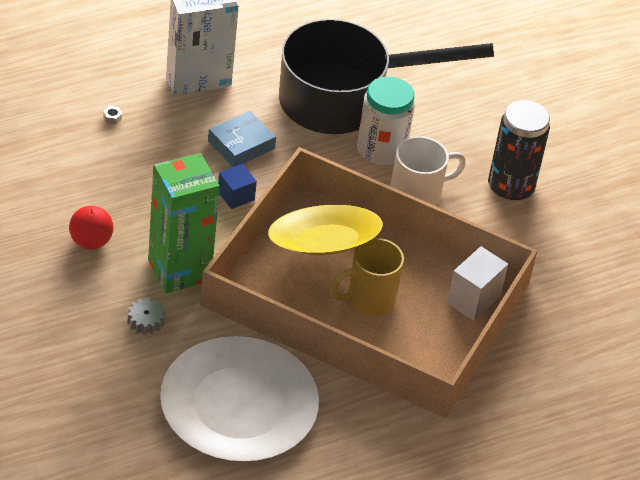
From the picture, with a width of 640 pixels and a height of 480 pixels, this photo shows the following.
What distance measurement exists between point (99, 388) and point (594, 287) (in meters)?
0.770

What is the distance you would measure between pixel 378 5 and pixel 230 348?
814 millimetres

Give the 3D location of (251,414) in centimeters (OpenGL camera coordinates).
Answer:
(-9.6, -24.5, -307.5)

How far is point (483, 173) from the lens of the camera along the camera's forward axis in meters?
3.448

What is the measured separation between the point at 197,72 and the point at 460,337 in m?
0.632

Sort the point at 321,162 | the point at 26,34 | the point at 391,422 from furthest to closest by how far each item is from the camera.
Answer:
the point at 26,34, the point at 321,162, the point at 391,422

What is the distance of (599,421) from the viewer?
313.1 cm

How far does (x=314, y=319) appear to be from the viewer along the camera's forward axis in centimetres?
311.1

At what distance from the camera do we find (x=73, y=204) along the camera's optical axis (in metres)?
3.319

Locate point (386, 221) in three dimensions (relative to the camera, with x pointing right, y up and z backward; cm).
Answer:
(10.2, 2.8, -334.9)

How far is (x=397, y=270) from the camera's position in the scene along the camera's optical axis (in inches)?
124.61

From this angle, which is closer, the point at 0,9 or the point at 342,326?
the point at 342,326

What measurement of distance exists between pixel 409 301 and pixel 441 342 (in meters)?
0.088

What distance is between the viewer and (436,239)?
3.322 meters

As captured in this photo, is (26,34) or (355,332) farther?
(26,34)

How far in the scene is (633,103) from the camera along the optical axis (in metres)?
3.591

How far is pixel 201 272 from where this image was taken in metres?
3.215
